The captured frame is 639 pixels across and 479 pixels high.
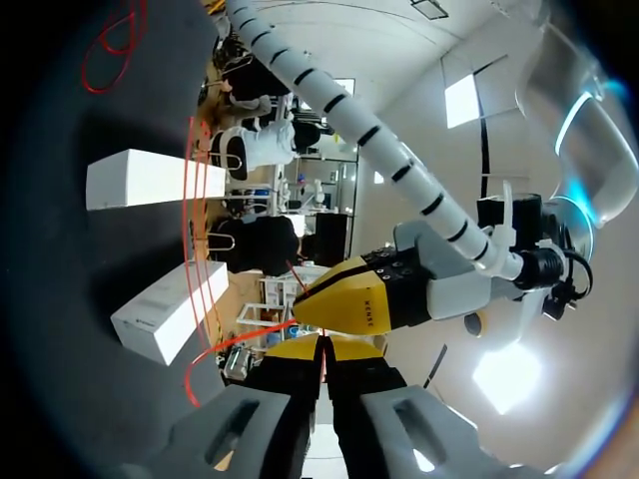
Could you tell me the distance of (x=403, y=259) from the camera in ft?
0.355

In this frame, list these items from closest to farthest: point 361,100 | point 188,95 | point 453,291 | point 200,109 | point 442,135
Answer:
point 453,291, point 188,95, point 200,109, point 442,135, point 361,100

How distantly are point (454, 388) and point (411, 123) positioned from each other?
3.891m

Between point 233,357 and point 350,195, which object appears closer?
point 233,357

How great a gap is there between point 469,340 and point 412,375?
1339mm

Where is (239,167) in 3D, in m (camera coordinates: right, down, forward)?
(-0.533, -0.478, 1.173)

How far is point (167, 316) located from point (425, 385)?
2979mm

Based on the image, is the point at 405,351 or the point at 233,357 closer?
the point at 233,357

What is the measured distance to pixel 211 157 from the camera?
1.212 metres

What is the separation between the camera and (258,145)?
119.5 cm

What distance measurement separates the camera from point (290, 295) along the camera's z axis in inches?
187.83

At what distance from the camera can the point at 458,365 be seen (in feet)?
5.254

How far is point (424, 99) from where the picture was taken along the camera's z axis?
2.411m

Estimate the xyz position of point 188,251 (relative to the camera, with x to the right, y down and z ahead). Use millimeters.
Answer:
(-336, 20, 440)

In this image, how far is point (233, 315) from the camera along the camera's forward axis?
9.040ft

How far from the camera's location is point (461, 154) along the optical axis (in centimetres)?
181.4

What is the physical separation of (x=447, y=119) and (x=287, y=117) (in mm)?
1922

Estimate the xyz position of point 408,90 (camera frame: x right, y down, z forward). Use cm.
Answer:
(154.4, -282.9, 288.6)

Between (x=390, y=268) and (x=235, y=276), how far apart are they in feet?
10.402

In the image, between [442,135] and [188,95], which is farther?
[442,135]

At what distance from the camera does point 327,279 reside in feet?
0.391

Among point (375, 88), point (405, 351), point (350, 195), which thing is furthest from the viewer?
point (350, 195)

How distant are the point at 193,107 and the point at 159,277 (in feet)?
1.293
